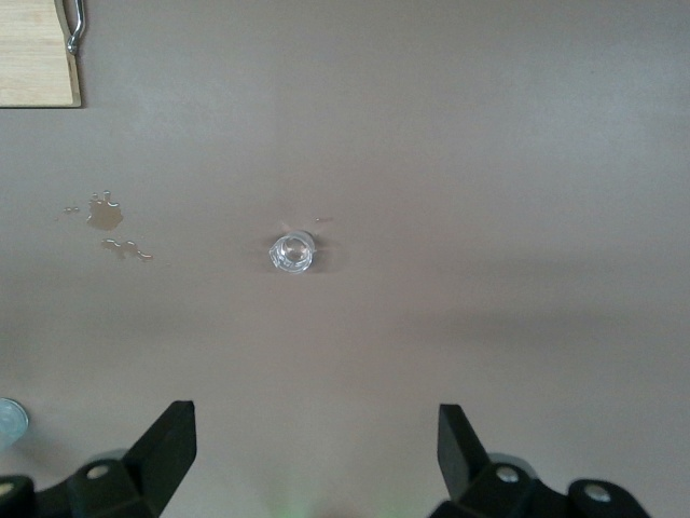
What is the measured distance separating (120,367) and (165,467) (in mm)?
568

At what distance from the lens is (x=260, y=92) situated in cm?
51.7

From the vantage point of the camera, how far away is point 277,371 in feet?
1.99

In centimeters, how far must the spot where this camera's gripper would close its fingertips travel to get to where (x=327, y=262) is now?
40.7

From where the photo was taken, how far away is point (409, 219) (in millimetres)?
550

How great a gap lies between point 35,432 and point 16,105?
480 mm

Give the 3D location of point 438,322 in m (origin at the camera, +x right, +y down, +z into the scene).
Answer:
(0.126, 0.085, 0.583)

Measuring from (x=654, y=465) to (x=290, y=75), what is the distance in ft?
2.53

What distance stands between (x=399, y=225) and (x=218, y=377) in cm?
34.3

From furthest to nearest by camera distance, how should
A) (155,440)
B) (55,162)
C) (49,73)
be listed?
(55,162) → (49,73) → (155,440)

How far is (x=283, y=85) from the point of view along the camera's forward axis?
1.687ft

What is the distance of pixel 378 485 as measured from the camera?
64.8 centimetres

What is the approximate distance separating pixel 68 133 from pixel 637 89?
2.355 feet

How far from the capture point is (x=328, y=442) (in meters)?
0.63

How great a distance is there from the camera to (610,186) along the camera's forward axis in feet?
1.75

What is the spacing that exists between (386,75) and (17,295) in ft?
1.94

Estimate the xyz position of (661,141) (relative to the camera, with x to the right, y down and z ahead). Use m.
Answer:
(0.395, -0.150, 0.520)

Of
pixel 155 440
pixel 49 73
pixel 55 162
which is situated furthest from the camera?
pixel 55 162

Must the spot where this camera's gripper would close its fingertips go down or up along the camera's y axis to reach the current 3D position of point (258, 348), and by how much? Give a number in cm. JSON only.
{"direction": "down", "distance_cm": 6.5}

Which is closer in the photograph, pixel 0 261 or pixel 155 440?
pixel 155 440

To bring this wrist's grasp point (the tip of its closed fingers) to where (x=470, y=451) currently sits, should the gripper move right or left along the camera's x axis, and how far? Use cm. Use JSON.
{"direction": "right", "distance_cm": 4.6}

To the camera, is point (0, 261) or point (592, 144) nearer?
point (592, 144)

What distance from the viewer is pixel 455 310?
1.897ft

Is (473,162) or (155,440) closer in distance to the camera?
(155,440)

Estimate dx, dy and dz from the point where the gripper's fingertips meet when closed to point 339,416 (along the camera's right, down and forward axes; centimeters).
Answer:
(-0.2, 17.1, 45.7)

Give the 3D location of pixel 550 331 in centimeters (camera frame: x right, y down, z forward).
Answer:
(28.4, 9.9, 58.2)

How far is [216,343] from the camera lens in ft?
1.96
